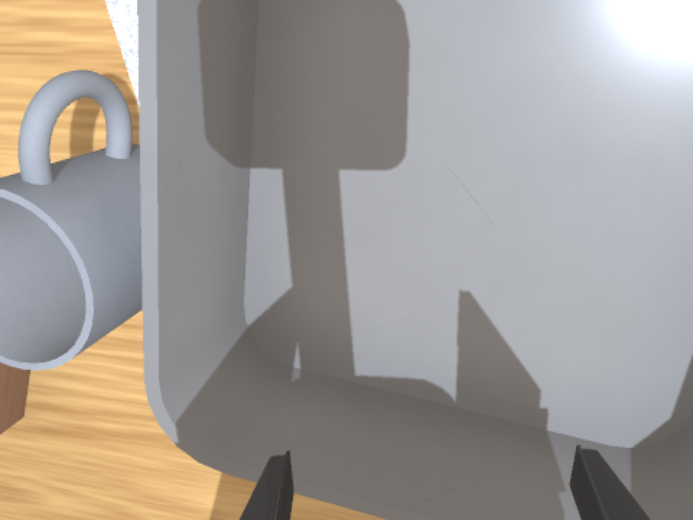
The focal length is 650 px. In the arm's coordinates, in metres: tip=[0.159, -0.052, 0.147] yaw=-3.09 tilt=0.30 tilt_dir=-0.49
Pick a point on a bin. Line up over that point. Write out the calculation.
Bin: at (494, 246)
Going straight down, the gripper lands at: (499, 226)
Gap right in the picture ≈ -0.001 m
Gap up in the picture ≈ -0.008 m
Picture right, in the arm's axes = (cos(yaw), sin(yaw)) = (cos(-3.09), sin(-3.09)) = (-0.999, -0.052)
Picture up, in the arm's axes = (-sin(yaw), cos(yaw)) = (0.052, -0.999)
Move = gap right × picture right + gap up × picture up = -0.001 × (-0.999, -0.052) + (-0.008) × (0.052, -0.999) = (0.001, 0.008) m
Goal = tip + move = (0.159, -0.052) + (0.001, 0.008) = (0.160, -0.044) m
Length of the move = √(0.001² + 0.008²) = 0.008 m
Lined up before moving (within 0.02 m)? 0.008 < 0.02, so yes
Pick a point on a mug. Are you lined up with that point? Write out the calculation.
Mug: at (23, 260)
Going straight down, the gripper lands at: (499, 226)
Gap right in the picture ≈ -0.198 m
Gap up in the picture ≈ -0.015 m
Picture right, in the arm's axes = (cos(yaw), sin(yaw)) = (cos(-3.09), sin(-3.09)) = (-0.999, -0.052)
Picture up, in the arm's axes = (-sin(yaw), cos(yaw)) = (0.052, -0.999)
Move = gap right × picture right + gap up × picture up = -0.198 × (-0.999, -0.052) + (-0.015) × (0.052, -0.999) = (0.197, 0.025) m
Goal = tip + move = (0.159, -0.052) + (0.197, 0.025) = (0.356, -0.027) m
Length of the move = √(0.197² + 0.025²) = 0.199 m
Lined up (within 0.02 m)? 0.199 ≥ 0.02, so no
